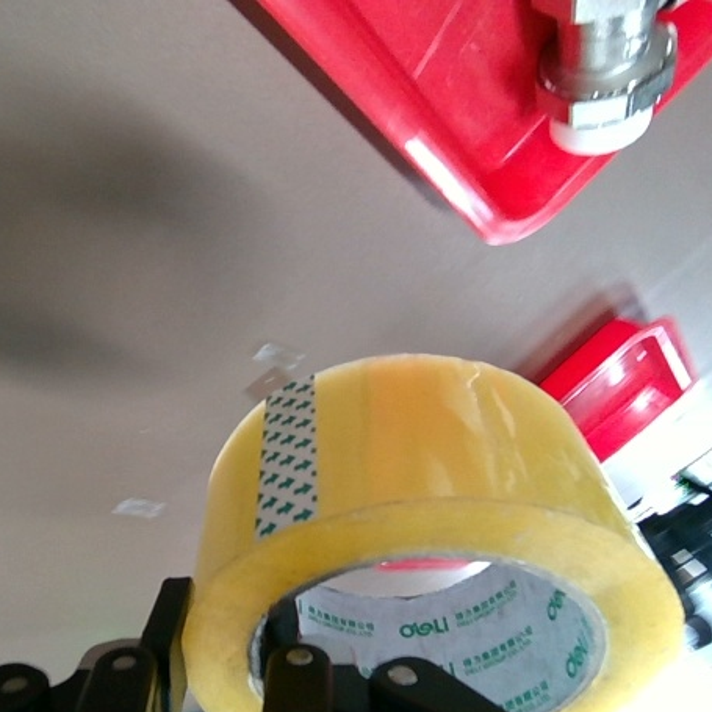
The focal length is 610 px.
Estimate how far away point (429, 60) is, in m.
0.24
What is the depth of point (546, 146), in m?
0.29
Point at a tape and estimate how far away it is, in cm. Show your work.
Position in the image: (440, 462)
Edge pixels: (201, 548), (645, 550)
Span in the image = sqrt((645 - 201)**2 + (550 - 548)**2) = 444 px
Physical span ~ 9.0 cm
Depth = focal length * physical span / span in the image = 610 * 9.0 / 444 = 12.4 cm
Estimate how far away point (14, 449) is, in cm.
28.8
